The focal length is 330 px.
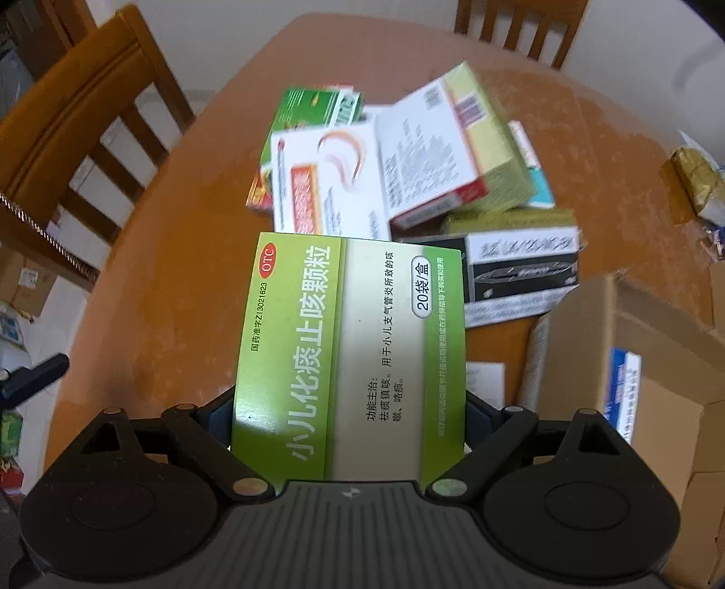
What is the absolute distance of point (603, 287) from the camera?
143 millimetres

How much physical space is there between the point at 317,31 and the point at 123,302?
18.83 inches

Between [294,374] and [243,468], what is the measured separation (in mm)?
47

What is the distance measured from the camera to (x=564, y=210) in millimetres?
254

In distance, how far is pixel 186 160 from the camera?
0.979 ft

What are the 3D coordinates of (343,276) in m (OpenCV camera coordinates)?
(-0.003, -0.012, 0.117)

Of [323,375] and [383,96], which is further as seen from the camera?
[383,96]

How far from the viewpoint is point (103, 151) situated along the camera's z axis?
1.196 feet

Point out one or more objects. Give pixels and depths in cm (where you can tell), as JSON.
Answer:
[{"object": "open cardboard box", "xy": [589, 352], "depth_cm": 14.1}, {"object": "green medicine box", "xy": [348, 344], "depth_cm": 11.1}, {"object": "black-and-white pen box", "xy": [520, 271], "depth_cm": 21.7}, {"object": "gold wrapper", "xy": [693, 186]}]

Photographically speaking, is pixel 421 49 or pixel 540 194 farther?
pixel 421 49

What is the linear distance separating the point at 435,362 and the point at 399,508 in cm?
6.8

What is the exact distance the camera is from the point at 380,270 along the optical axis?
0.390 feet

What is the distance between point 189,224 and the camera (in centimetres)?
27.2

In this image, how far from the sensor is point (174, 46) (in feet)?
3.414

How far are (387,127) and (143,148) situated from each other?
441 millimetres

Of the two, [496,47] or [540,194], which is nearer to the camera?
[540,194]

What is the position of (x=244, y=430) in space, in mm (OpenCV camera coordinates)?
(-35, 39, 102)

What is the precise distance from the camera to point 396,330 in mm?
115
